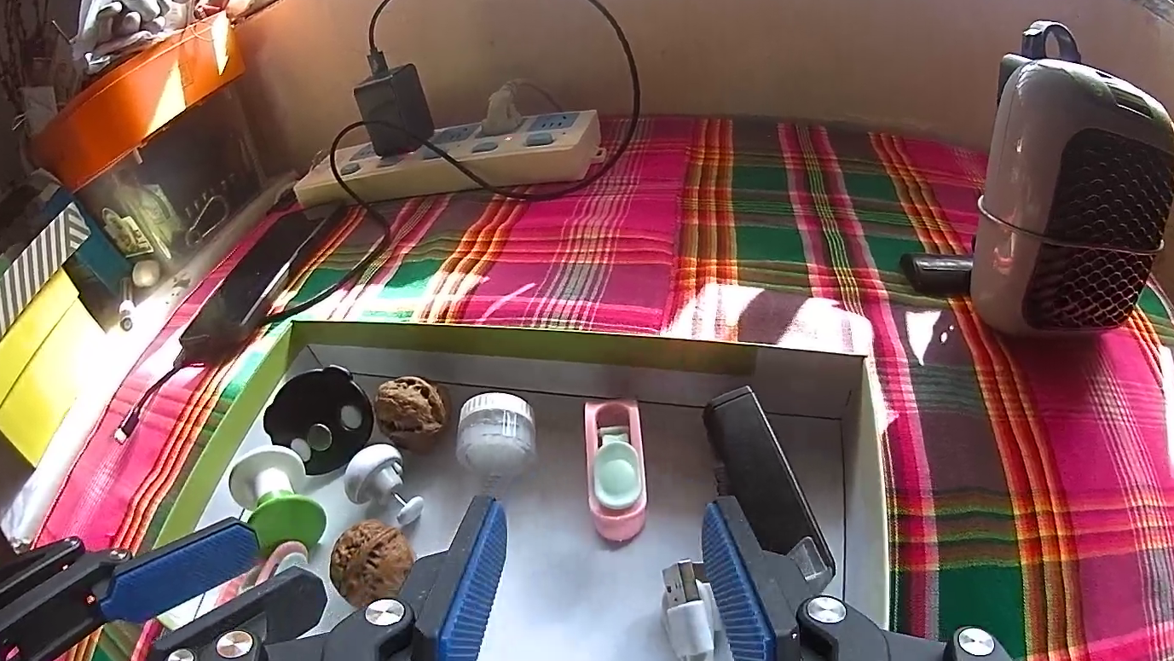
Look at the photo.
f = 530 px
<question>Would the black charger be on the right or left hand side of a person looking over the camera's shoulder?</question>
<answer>left</answer>
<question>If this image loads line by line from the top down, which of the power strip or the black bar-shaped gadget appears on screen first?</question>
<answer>the power strip</answer>
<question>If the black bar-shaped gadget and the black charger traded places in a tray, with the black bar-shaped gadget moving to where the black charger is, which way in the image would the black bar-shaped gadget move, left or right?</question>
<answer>left</answer>
